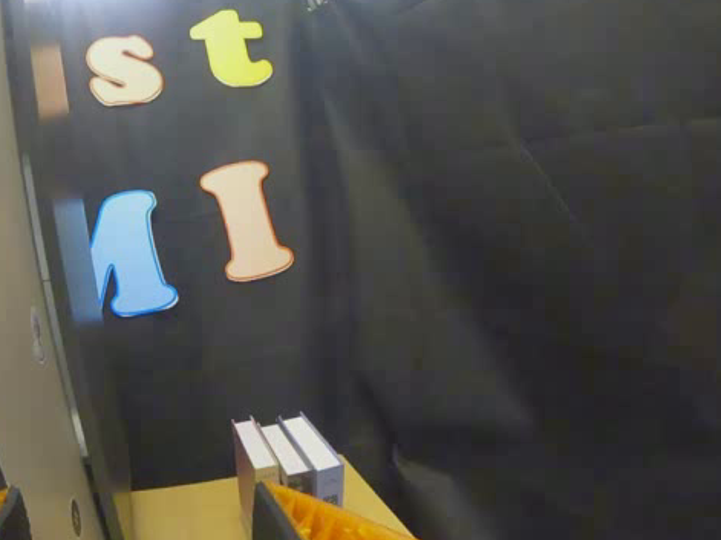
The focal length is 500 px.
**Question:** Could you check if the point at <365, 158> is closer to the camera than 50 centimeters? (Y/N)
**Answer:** N.

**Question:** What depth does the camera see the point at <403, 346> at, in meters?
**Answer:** Somewhere near 1.041 meters.

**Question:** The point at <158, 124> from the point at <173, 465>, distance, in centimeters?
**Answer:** I'd say 86.9 centimeters.

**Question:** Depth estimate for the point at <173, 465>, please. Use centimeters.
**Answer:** Roughly 98.3 centimeters.

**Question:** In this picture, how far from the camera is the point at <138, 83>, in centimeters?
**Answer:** Maybe 94.5 centimeters.

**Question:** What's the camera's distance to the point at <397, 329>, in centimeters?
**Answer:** It's 105.1 centimeters away.

